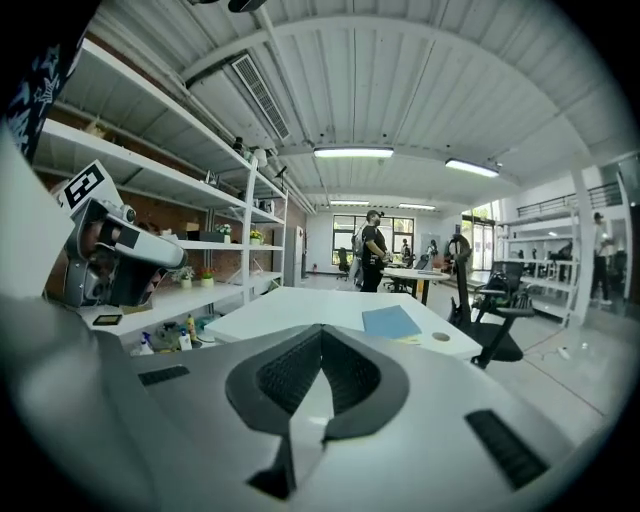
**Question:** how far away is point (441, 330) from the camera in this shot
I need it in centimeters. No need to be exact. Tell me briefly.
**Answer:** It's 38 cm away.

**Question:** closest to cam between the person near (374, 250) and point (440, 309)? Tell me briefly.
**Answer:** That would be the person near (374, 250).

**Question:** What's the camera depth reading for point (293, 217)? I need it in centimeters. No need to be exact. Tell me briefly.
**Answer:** Roughly 464 cm from the viewpoint.

